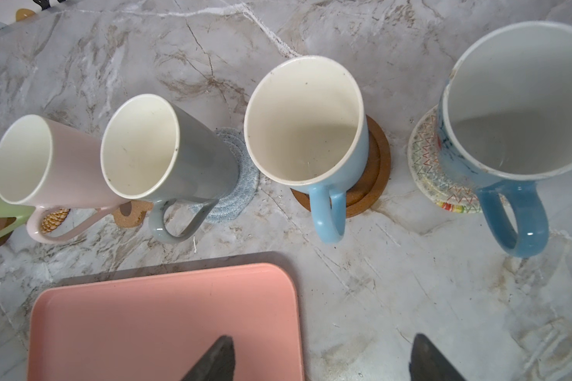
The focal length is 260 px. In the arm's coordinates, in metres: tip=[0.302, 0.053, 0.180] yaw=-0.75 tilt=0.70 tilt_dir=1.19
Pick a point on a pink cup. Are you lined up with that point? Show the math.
Pink cup: pixel (48, 175)
Going straight down, the gripper lands at: (369, 289)
Error right in the picture: about -0.270 m
Error up in the picture: about 0.097 m
Picture right, in the arm's axes = (cos(yaw), sin(yaw)) = (cos(-0.75), sin(-0.75)) = (0.732, -0.682)
Picture up, in the arm's axes = (-sin(yaw), cos(yaw)) = (0.682, 0.732)
Move = error right * picture right + error up * picture up = -0.270 * (0.732, -0.682) + 0.097 * (0.682, 0.732) = (-0.131, 0.255) m
Target = tip + move = (0.302, 0.053) + (-0.131, 0.255) = (0.171, 0.308) m
Length of the move = sqrt((-0.131)^2 + 0.255^2) = 0.287 m
Lined up (within 0.02 m)? 0.287 >= 0.02, so no
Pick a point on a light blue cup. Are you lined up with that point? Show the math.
Light blue cup: pixel (532, 98)
Going straight down, the gripper lands at: (369, 289)
Error right in the picture: about 0.122 m
Error up in the picture: about 0.129 m
Picture right, in the arm's axes = (cos(yaw), sin(yaw)) = (cos(-0.75), sin(-0.75)) = (0.732, -0.682)
Picture up, in the arm's axes = (-sin(yaw), cos(yaw)) = (0.682, 0.732)
Move = error right * picture right + error up * picture up = 0.122 * (0.732, -0.682) + 0.129 * (0.682, 0.732) = (0.177, 0.011) m
Target = tip + move = (0.302, 0.053) + (0.177, 0.011) = (0.479, 0.064) m
Length of the move = sqrt(0.177^2 + 0.011^2) = 0.177 m
Lined up (within 0.02 m)? 0.177 >= 0.02, so no
